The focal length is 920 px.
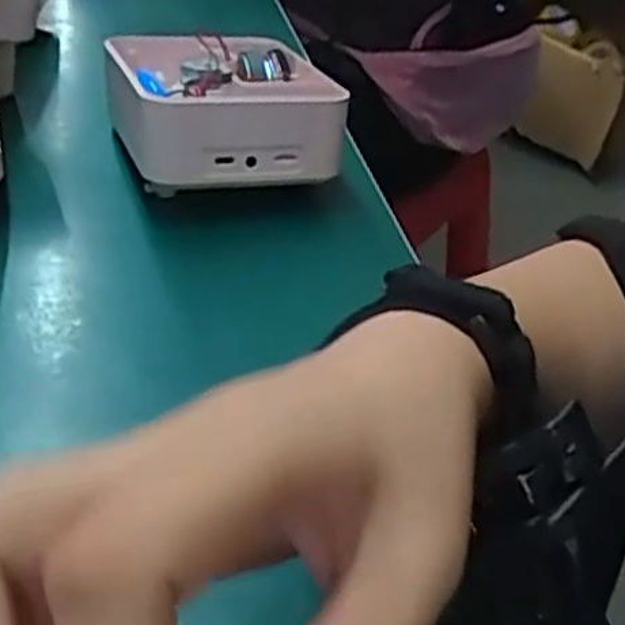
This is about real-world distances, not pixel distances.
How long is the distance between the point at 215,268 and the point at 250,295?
0.023 m

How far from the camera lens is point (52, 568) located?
121 mm

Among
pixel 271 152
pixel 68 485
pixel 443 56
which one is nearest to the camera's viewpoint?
pixel 68 485

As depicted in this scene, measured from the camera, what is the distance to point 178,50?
0.496m

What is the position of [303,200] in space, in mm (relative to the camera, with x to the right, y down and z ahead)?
(-4, -54, 446)

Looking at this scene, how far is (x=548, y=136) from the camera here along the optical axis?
1.894 meters

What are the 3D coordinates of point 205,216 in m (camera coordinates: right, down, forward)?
(-0.050, -0.045, 0.434)

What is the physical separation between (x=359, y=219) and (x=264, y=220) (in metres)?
0.050

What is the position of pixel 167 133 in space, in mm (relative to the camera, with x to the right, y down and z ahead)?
(-63, -78, 407)

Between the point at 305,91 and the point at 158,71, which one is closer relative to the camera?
the point at 305,91

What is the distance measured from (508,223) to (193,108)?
5.328 ft

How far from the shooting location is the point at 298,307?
1.518ft

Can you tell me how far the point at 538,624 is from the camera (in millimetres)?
200

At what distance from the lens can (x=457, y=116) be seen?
89.5 centimetres

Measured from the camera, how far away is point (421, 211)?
1.137 m

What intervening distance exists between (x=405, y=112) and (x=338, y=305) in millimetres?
474

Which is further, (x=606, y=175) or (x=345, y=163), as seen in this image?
(x=606, y=175)

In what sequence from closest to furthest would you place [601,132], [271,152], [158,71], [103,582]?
[103,582]
[271,152]
[158,71]
[601,132]

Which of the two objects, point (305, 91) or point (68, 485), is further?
point (305, 91)

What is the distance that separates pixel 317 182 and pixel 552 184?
160.5cm

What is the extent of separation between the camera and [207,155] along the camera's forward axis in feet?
1.368

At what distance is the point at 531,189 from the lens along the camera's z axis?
1.941 m

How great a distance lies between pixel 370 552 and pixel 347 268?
313 mm
